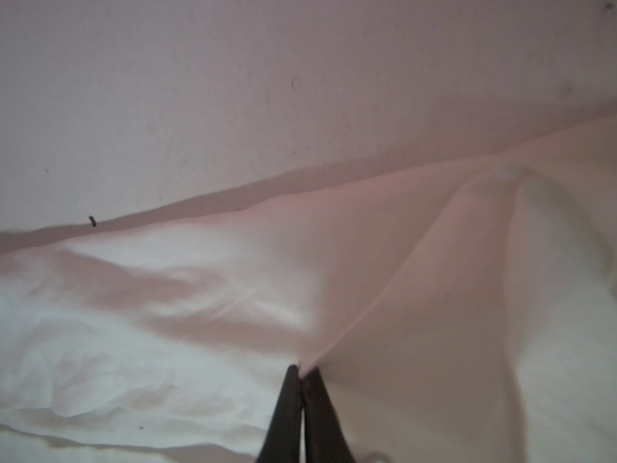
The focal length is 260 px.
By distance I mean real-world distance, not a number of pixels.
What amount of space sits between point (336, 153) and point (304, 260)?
4.5cm

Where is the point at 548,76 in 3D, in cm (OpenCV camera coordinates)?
(7.8, -4.7, 8.7)

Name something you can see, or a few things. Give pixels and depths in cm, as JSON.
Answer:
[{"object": "large white t-shirt", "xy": [184, 340], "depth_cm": 12.8}]

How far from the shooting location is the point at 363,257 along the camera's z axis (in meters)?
0.110

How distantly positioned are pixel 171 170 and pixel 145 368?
0.342 ft

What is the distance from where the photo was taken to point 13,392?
193 mm

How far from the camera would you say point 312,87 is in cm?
10.5

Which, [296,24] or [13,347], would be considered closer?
[296,24]

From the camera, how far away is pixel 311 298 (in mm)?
118

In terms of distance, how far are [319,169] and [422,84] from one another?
0.047 meters

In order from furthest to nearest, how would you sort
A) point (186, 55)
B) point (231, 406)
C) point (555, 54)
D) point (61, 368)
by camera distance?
1. point (61, 368)
2. point (231, 406)
3. point (186, 55)
4. point (555, 54)

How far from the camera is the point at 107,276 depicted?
5.55 inches

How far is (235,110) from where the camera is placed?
114mm

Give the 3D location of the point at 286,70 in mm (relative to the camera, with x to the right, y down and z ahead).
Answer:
(-9, -62, 106)

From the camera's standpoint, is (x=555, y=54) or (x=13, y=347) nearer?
(x=555, y=54)

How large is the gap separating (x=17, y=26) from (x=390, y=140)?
207mm

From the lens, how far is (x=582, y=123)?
87 mm

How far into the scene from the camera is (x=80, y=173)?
5.55 inches
